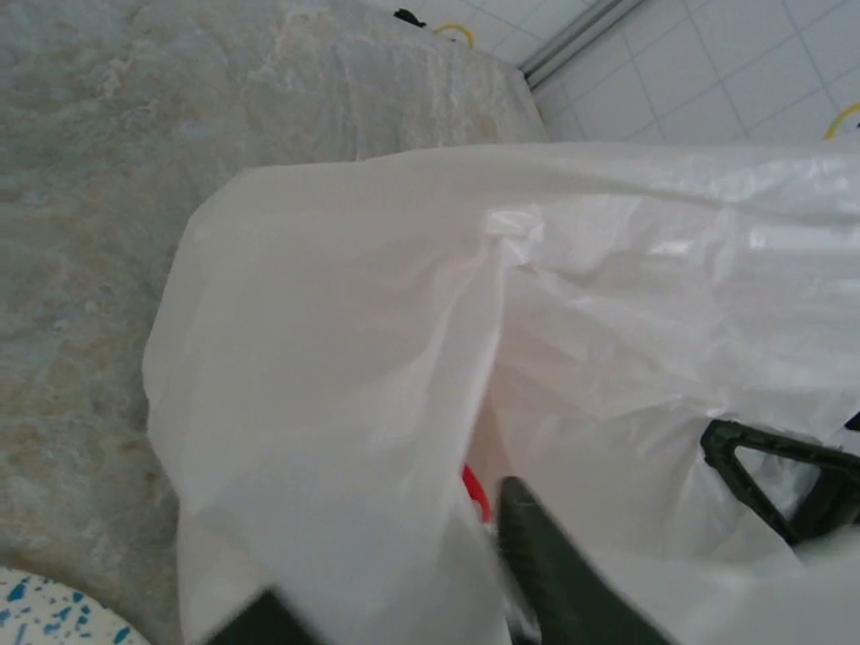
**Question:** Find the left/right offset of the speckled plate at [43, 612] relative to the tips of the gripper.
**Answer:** My estimate is 15.1 cm left.

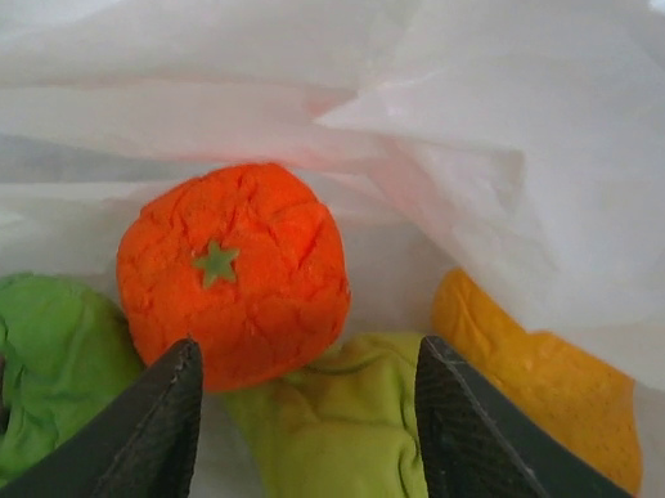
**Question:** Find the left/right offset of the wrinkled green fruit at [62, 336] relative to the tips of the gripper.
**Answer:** My estimate is 5.6 cm left.

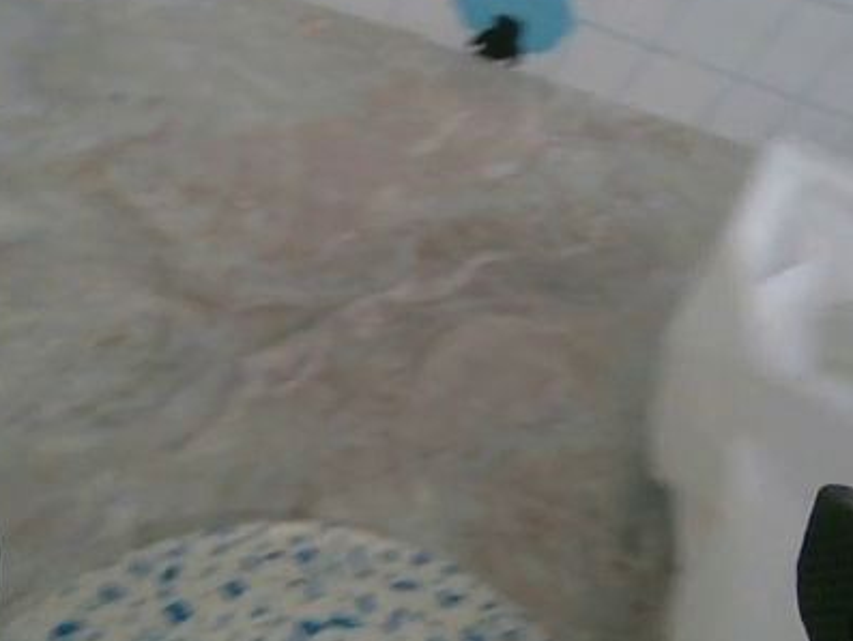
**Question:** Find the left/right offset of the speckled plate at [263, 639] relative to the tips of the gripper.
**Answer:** My estimate is 4.2 cm left.

